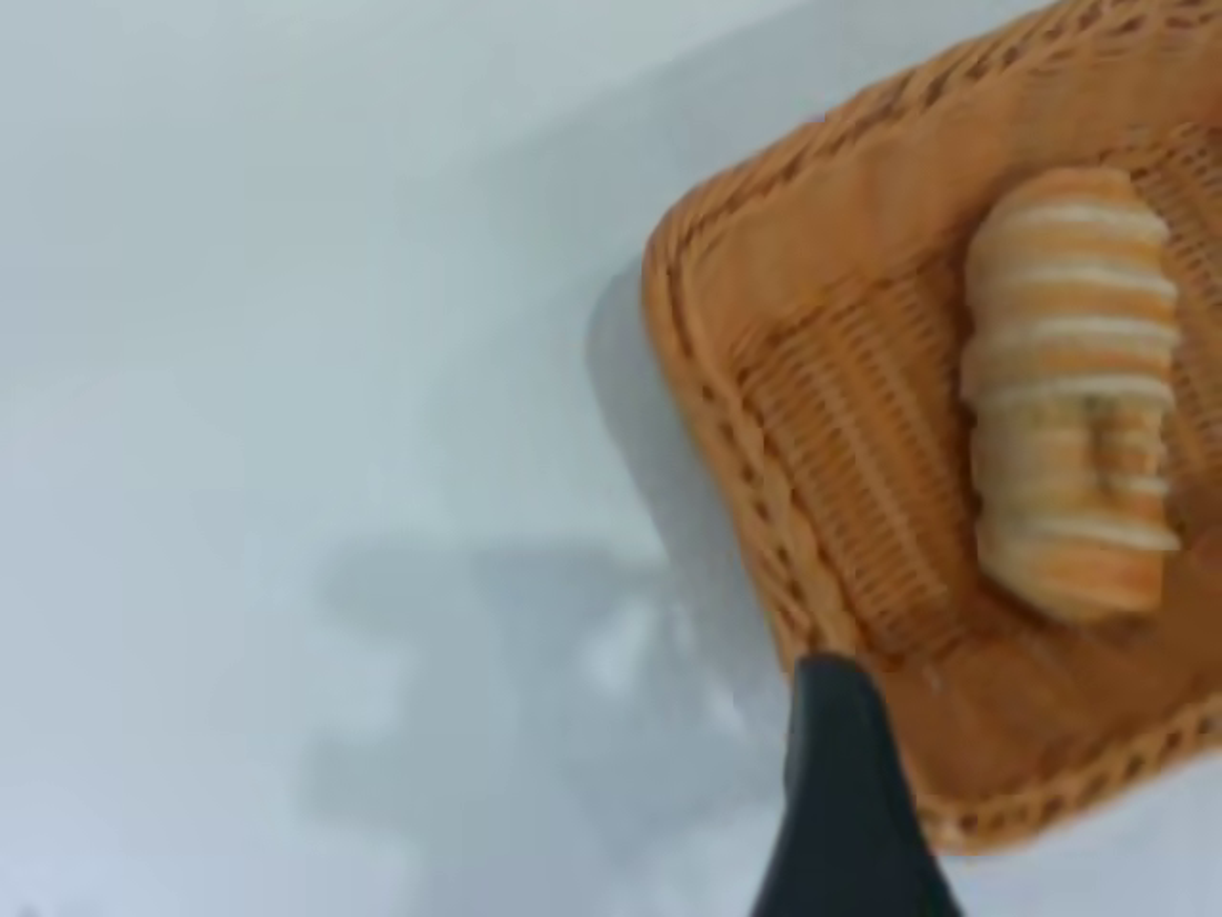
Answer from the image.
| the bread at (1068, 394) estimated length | 14.3 cm. |
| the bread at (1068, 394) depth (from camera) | 35.8 cm. |
